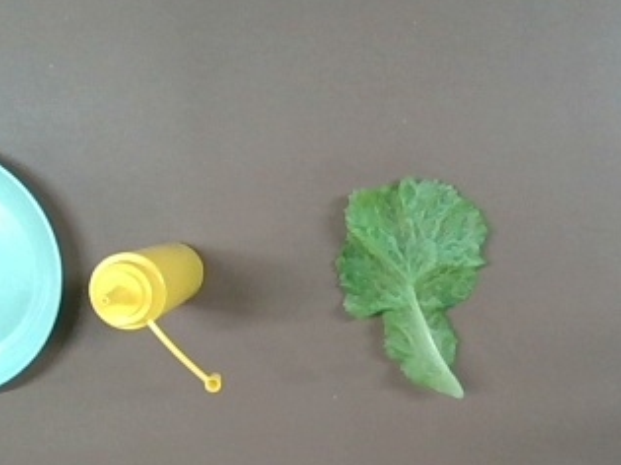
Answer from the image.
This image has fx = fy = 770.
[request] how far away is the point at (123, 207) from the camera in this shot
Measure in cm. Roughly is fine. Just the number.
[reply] 61
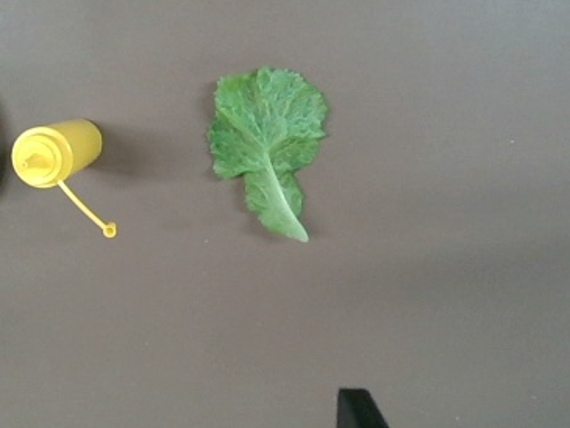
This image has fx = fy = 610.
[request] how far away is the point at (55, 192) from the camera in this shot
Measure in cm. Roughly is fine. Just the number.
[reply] 59
